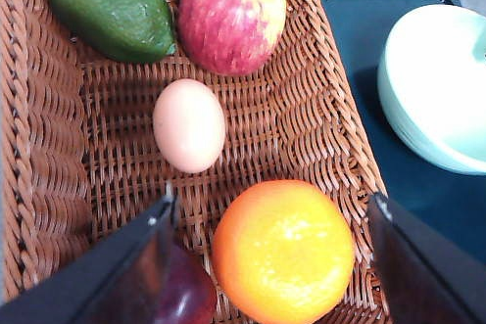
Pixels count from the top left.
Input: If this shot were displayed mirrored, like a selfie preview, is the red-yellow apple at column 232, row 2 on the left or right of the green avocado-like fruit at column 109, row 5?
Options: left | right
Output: left
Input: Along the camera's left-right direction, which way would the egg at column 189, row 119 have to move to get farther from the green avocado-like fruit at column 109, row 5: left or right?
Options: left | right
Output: right
